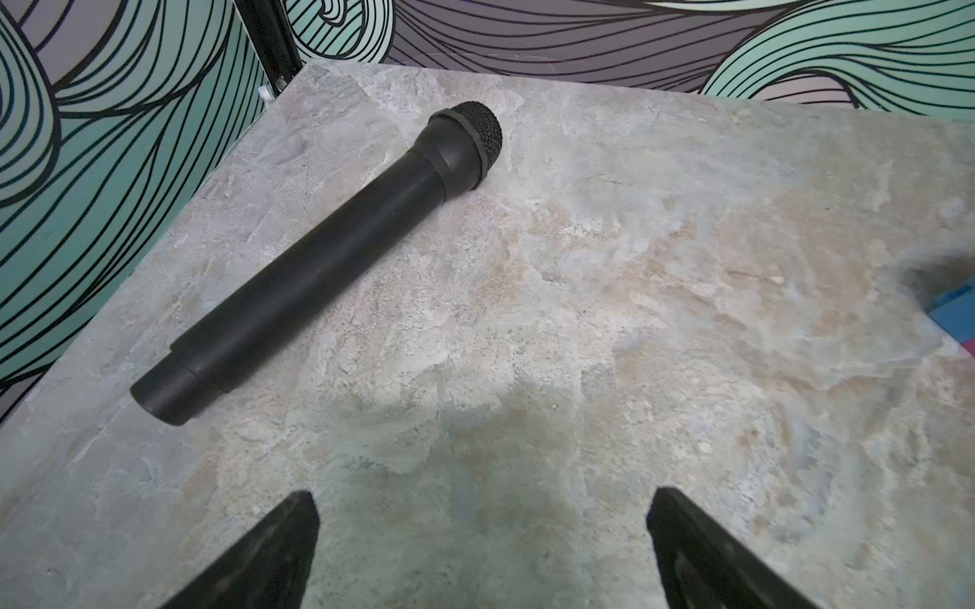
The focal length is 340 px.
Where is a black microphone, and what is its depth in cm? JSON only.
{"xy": [241, 333], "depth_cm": 15.9}
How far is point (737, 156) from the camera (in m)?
0.278
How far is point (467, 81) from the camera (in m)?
0.334
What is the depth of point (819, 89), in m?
0.335
